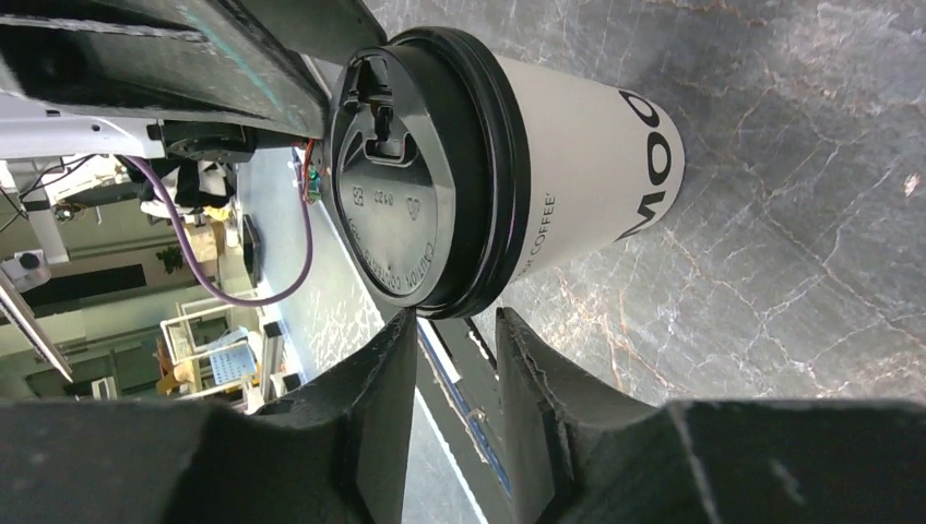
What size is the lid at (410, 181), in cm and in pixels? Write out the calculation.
Real span: about 6.9 cm
Opposite edges: (390, 46), (430, 305)
Span in the image = sqrt((430 - 390)^2 + (305 - 46)^2) = 262 px
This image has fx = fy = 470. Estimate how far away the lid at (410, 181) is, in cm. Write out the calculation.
Distance from the camera = focal length * real span / span in the image = 470 * 6.9 / 262 = 12.4 cm
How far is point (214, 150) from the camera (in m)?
0.426
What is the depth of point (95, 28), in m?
0.121
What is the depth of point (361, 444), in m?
0.065
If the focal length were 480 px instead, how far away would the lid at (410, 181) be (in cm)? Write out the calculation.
Distance from the camera = focal length * real span / span in the image = 480 * 6.9 / 262 = 12.6 cm
